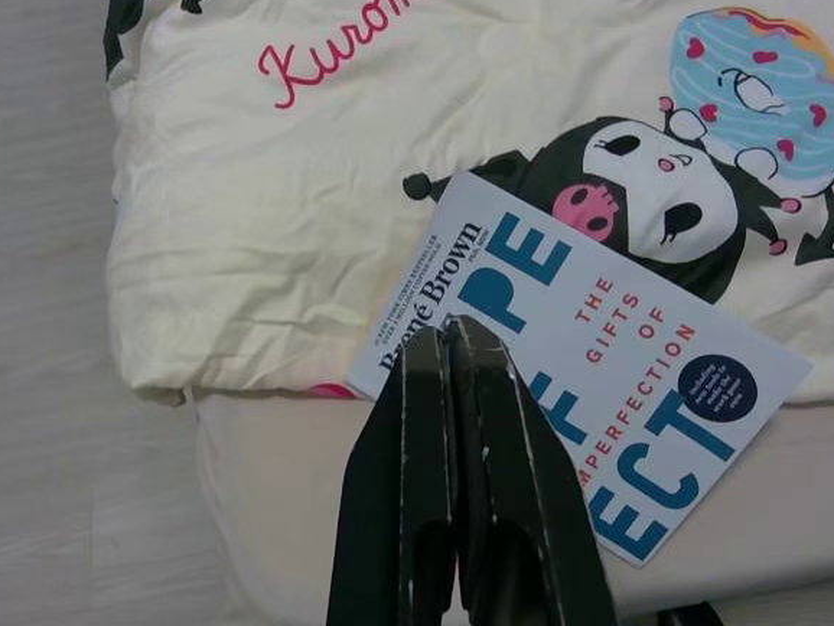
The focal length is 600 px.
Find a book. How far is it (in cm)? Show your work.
Location: (587, 381)
Endpoints: (405, 275), (729, 468)
Apparent span = sqrt((729 - 405)^2 + (468 - 275)^2) = 377 px
Real span: about 19.0 cm
Distance from the camera = focal length * real span / apparent span = 600 * 19.0 / 377 = 30.2 cm
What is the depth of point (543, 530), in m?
0.065
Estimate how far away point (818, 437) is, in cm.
34.2
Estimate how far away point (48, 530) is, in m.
0.761
